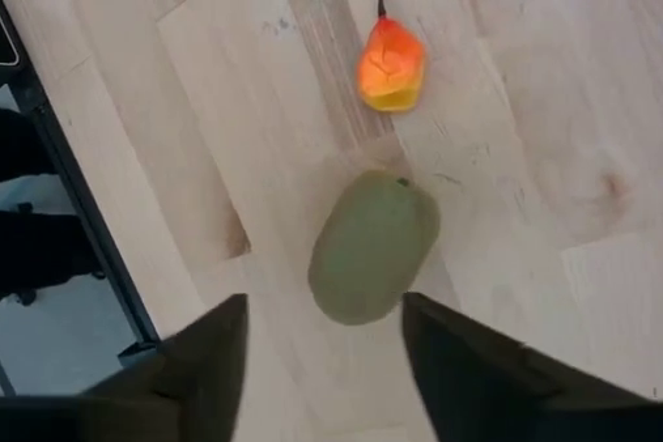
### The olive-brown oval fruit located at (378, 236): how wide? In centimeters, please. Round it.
4 centimeters

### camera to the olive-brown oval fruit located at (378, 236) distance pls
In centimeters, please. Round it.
16 centimeters

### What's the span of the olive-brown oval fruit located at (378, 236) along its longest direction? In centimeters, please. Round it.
6 centimeters

